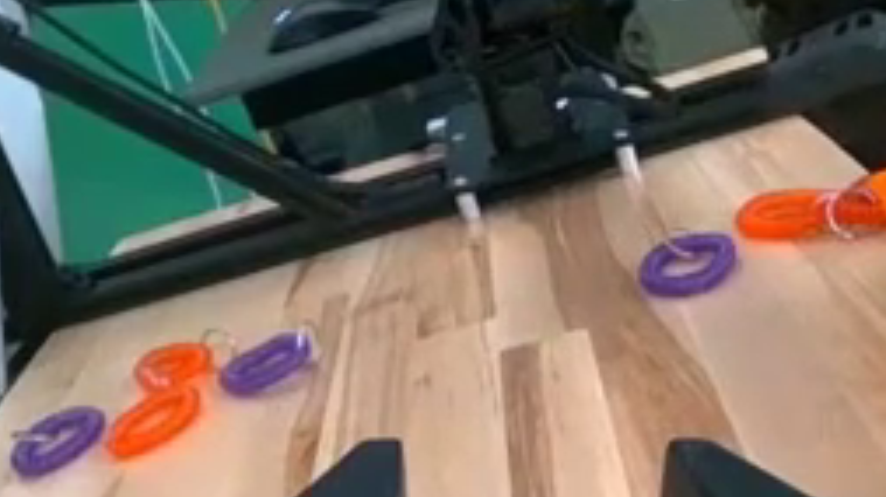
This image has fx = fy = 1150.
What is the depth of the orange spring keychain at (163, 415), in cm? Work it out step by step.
Physical span ≈ 5.1 cm
Endpoints: (110, 442), (201, 397)
Apparent span = √((201 − 110)² + (442 − 397)²) = 102 px
Depth = focal length × physical span ÷ apparent span = 1150 × 5.1 ÷ 102 = 57.5 cm
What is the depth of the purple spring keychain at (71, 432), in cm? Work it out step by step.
Physical span ≈ 5.1 cm
Endpoints: (16, 464), (104, 414)
Apparent span = √((104 − 16)² + (464 − 414)²) = 101 px
Depth = focal length × physical span ÷ apparent span = 1150 × 5.1 ÷ 101 = 58.1 cm
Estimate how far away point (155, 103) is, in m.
0.77
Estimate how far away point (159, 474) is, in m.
0.54
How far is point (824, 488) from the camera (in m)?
0.38
